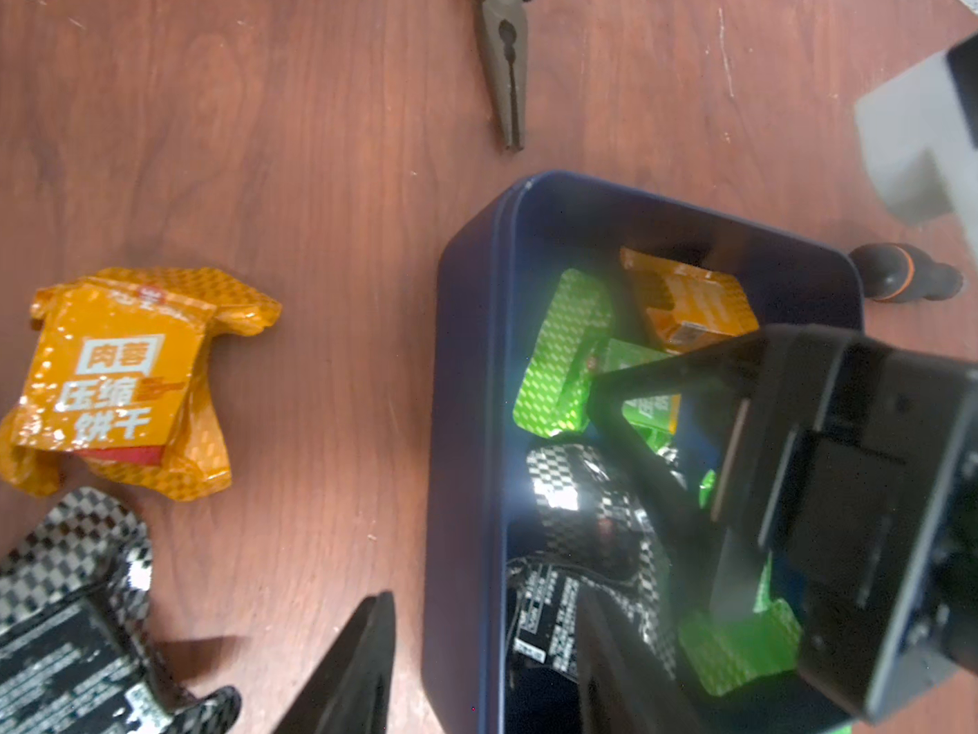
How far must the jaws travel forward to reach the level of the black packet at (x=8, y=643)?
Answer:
Around 9 millimeters
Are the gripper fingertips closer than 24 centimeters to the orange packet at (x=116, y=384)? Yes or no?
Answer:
Yes
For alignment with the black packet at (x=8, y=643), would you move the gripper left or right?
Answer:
Left
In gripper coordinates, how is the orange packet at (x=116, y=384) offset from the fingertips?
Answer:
Left by 98 millimeters, up by 24 millimeters, forward by 41 millimeters
